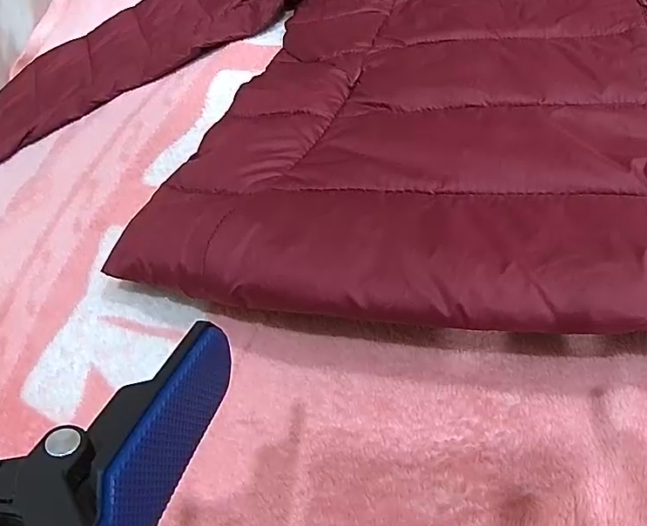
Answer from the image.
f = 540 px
Input: What's the camera's distance to the bed at <409, 508>? Measure in cm. Leave out the unit.
Output: 15.8
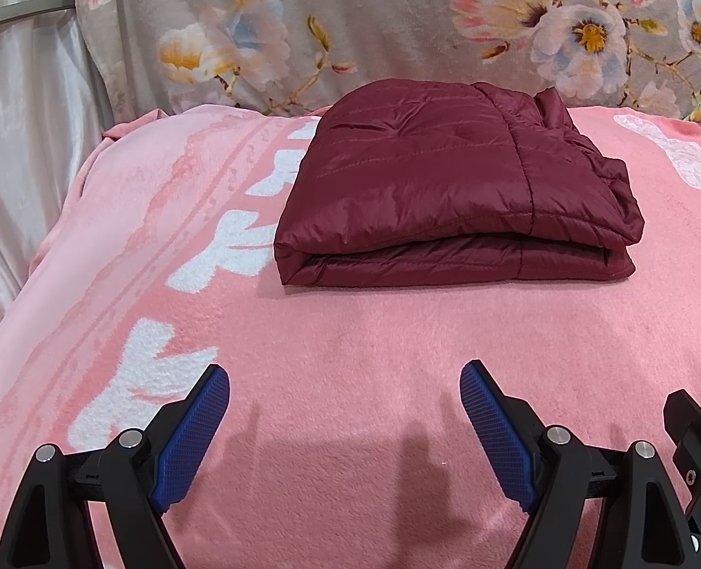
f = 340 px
Input: What's the camera's distance to the maroon quilted puffer jacket at <454, 187>? Measure in cm. Leave out the unit.
Output: 17.4
